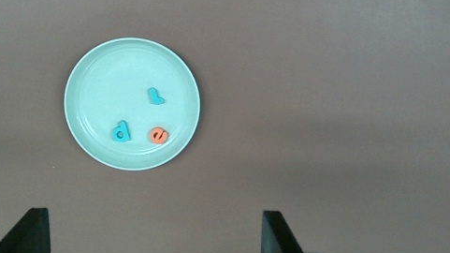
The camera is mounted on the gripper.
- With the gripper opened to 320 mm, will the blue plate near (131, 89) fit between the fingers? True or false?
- true
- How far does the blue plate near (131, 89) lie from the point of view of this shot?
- 21 in
